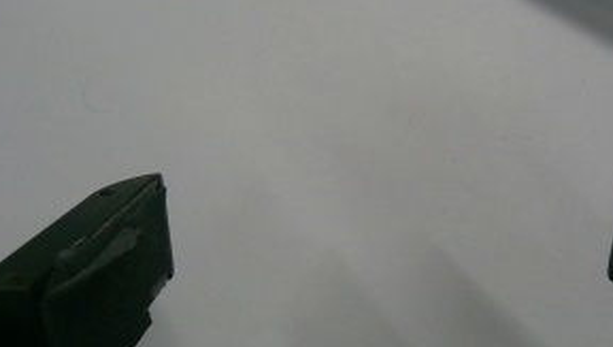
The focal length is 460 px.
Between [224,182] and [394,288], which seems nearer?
[394,288]

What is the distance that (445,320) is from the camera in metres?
0.13

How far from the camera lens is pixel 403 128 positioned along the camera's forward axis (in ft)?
0.55

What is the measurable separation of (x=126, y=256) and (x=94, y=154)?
0.347ft

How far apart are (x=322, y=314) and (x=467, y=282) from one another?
4.3 cm

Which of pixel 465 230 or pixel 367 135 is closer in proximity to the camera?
pixel 465 230

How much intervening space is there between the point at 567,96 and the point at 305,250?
116 mm

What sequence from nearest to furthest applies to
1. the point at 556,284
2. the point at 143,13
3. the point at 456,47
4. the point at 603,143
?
the point at 556,284
the point at 603,143
the point at 456,47
the point at 143,13

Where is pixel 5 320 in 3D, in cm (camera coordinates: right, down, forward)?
(-3.7, 1.8, 6.1)

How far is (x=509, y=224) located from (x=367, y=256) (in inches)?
1.84

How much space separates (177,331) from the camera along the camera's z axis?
5.26 inches

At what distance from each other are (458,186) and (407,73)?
55 millimetres

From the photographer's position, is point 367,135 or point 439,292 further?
point 367,135

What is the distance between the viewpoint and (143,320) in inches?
3.18

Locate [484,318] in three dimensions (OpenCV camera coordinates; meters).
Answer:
(0.050, 0.041, 0.127)

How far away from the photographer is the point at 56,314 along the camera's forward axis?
0.204 ft

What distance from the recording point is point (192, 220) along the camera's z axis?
0.499 ft

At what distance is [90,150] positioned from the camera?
0.17 metres

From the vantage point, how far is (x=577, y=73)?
173 mm

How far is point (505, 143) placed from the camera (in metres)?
0.16

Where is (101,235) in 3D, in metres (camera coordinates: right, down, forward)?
(-0.030, 0.009, 0.072)

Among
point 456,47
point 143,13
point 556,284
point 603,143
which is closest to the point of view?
point 556,284

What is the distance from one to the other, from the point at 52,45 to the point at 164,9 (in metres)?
0.05
